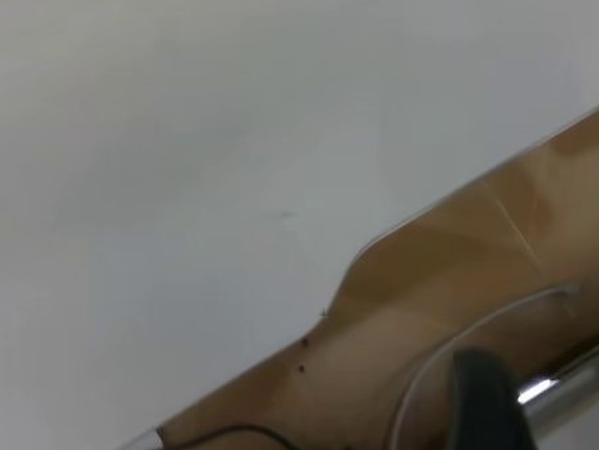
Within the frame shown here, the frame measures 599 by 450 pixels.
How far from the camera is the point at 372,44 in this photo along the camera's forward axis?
1.539 feet

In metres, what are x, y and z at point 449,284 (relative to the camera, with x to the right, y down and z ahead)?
(0.229, 0.091, 1.237)

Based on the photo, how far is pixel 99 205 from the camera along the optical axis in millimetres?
457

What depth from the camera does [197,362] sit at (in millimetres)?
442

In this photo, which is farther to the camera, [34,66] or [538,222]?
[538,222]

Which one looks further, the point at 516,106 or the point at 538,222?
the point at 538,222

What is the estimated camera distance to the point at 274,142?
1.512 ft

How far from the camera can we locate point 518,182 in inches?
57.35

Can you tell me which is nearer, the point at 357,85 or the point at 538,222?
the point at 357,85

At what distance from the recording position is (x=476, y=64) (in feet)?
1.53

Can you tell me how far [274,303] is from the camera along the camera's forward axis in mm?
446

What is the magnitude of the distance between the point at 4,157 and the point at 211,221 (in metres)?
0.12

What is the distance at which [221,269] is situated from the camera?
1.476 ft

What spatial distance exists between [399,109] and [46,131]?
7.78 inches

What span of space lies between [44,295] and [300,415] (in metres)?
0.67

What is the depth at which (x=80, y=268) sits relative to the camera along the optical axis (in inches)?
17.76

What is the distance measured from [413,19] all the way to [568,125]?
0.11 m

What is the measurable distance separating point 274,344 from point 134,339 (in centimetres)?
7.5

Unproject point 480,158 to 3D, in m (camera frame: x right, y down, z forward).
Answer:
(0.102, -0.037, 0.457)

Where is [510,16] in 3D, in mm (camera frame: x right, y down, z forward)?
(122, -121, 471)

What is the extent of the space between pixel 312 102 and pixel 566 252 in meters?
0.94
